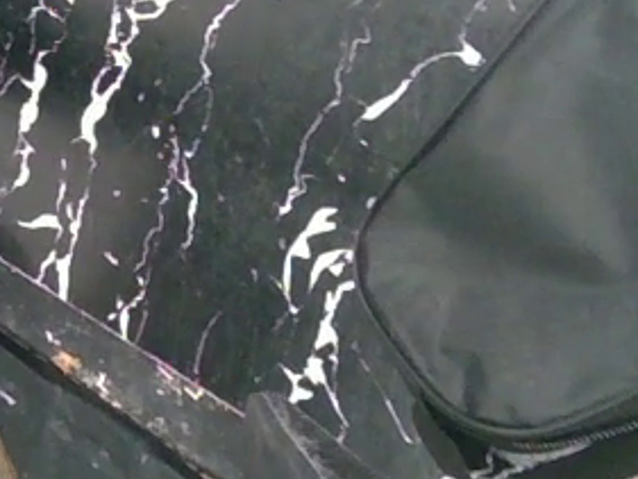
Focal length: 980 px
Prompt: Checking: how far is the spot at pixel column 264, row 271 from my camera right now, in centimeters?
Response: 36.4 cm.

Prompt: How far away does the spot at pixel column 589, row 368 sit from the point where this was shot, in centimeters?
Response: 30.4 cm.

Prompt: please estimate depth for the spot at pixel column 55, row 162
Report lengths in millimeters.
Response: 401 mm.

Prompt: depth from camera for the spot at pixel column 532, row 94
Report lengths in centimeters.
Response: 31.4 cm.

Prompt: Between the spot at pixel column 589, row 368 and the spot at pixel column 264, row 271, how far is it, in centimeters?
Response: 11.7 cm.

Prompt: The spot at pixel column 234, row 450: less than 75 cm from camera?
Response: Yes.

